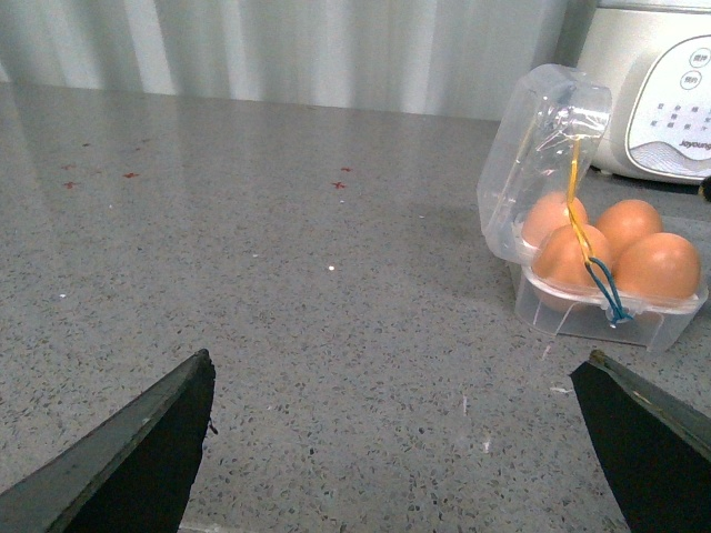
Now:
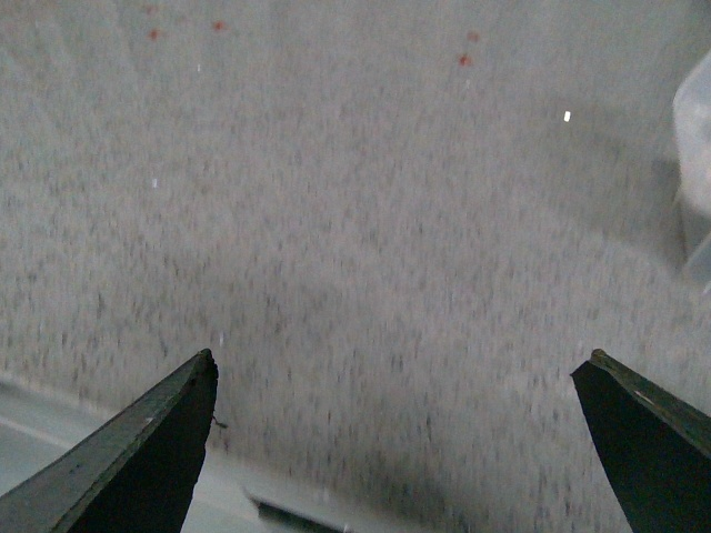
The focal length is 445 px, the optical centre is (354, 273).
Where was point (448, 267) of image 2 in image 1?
[327, 331]
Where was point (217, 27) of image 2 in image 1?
[128, 176]
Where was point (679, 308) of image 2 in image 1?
[515, 338]
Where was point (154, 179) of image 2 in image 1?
[62, 292]
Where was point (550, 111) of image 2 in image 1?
[408, 214]
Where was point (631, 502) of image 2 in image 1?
on the gripper
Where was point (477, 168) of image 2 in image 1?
[350, 258]
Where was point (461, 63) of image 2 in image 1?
[336, 187]
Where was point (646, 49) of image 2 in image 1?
[478, 169]
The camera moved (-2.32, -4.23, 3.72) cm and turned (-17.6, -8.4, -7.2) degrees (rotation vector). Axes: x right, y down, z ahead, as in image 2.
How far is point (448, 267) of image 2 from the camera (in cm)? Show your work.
In image 1: (327, 331)
Lens distortion: small
Without the rotation = (327, 331) rotated by (17.6, 8.4, 7.2) degrees = (394, 194)
Disparity in y = 194 - 267 = -73 px
Pixels from centre = 194 - 273 = -79 px
Depth = (focal length × move down - pixels from centre × move ahead) / disparity = (445 × (-4.23) - (-79) × 3.72) / (-73) = (-1882.35 - (-293.88)) / (-73) = -1588.47 / (-73) = 21.8 cm
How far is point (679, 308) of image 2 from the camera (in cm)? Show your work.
In image 1: (515, 338)
Lens distortion: small
Without the rotation = (515, 338) rotated by (17.6, 8.4, 7.2) degrees = (591, 225)
Disparity in x = 591 - 679 = -88 px
Pixels from centre = 591 - 354 = 237 px
Depth = (focal length × move right - pixels from centre × move ahead) / disparity = (445 × (-2.32) - 237 × 3.72) / (-88) = (-1032.4 - 881.64) / (-88) = -1914.04 / (-88) = 21.8 cm
